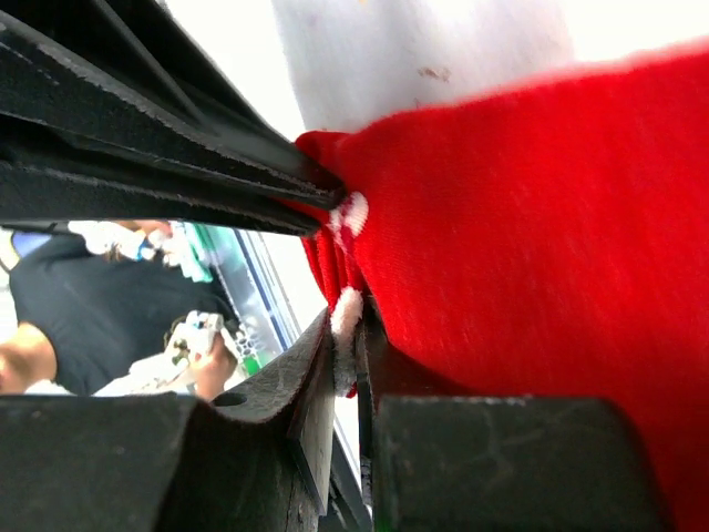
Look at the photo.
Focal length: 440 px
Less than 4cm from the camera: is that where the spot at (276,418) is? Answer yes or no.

no

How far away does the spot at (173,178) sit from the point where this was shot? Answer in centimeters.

approx. 9.7cm

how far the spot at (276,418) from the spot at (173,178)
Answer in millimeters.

approx. 62mm

